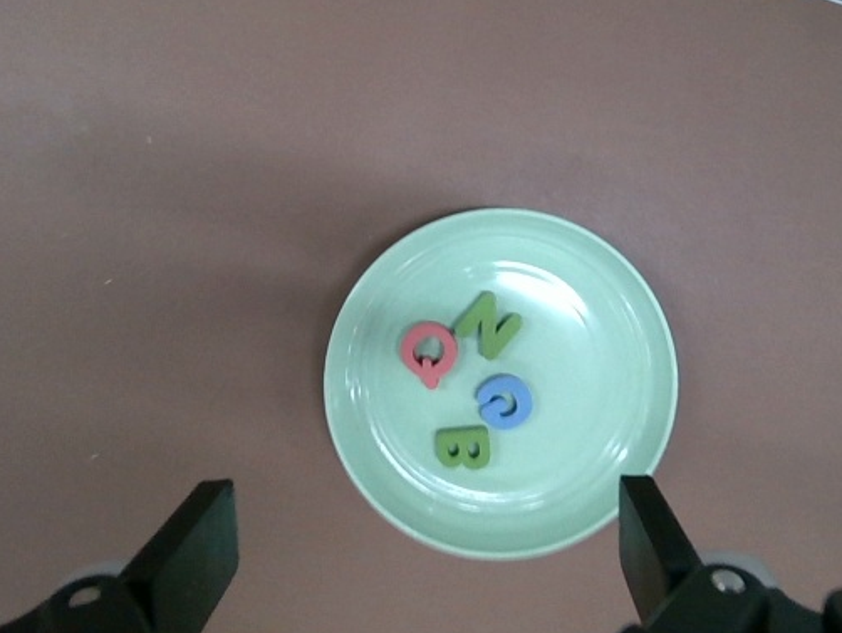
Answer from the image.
**Question:** Measure the width of the green plate from the image. A rough figure will do. Use a full sentence.
**Answer:** The green plate is roughly 197 mm across.

